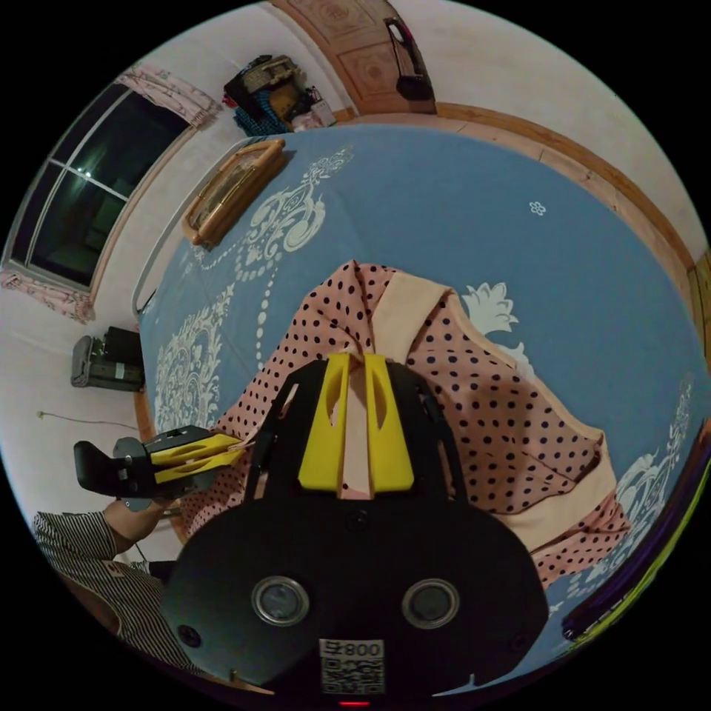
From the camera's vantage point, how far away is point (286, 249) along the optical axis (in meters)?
0.376

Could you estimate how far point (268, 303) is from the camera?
373mm

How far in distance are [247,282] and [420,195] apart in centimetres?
39.6

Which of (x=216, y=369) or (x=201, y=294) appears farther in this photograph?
(x=201, y=294)

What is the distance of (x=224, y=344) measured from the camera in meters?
0.413

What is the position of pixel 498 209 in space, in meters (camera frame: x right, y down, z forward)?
(0.225, -0.244, 0.230)

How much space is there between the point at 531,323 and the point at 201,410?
0.671m

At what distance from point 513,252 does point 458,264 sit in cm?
8.9

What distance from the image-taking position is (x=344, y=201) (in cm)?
33.9

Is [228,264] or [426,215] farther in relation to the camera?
[228,264]

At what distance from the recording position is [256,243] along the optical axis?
0.428 meters

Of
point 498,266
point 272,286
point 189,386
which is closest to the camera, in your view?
point 498,266

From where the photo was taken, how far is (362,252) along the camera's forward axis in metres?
0.306

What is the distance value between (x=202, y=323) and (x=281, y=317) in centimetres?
31.3

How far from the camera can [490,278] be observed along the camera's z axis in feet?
0.755

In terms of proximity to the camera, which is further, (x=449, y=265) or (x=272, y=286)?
(x=272, y=286)

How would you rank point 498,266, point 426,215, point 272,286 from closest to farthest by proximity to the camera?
point 498,266, point 426,215, point 272,286

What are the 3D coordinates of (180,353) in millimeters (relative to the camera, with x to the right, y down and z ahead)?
(-556, -29, 509)

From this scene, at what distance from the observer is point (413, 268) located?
0.272 meters

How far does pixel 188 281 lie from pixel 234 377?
1.690 feet

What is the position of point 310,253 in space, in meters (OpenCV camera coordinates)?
(-0.087, -0.202, 0.348)

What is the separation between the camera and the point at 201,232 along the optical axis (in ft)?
1.533

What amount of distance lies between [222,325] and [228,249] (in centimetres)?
25.4
